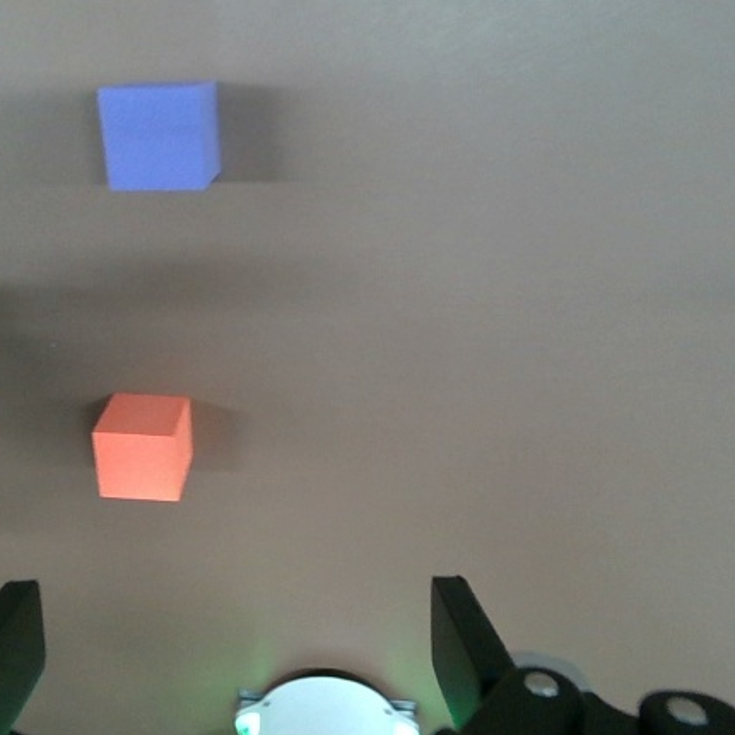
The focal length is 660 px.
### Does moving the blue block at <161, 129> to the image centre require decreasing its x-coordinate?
no

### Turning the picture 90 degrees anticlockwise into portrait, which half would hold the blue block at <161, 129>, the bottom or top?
bottom

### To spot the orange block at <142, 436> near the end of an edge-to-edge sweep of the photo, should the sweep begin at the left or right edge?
right

